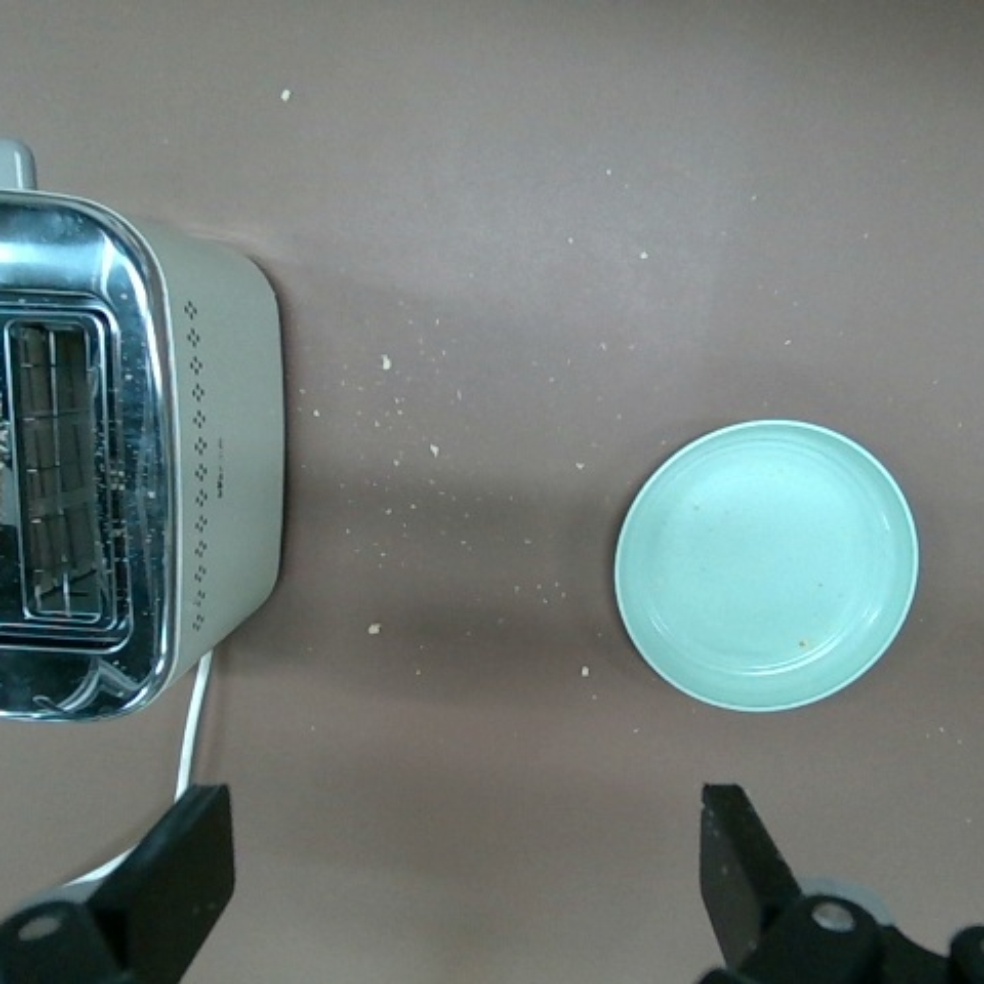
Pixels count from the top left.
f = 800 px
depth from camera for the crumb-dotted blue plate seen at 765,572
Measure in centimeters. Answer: 54.1 cm.
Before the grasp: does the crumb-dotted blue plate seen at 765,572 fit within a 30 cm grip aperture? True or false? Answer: True.
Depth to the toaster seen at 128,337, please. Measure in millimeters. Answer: 348 mm.
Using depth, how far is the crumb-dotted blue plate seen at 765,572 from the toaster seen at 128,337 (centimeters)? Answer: 40.9 cm.
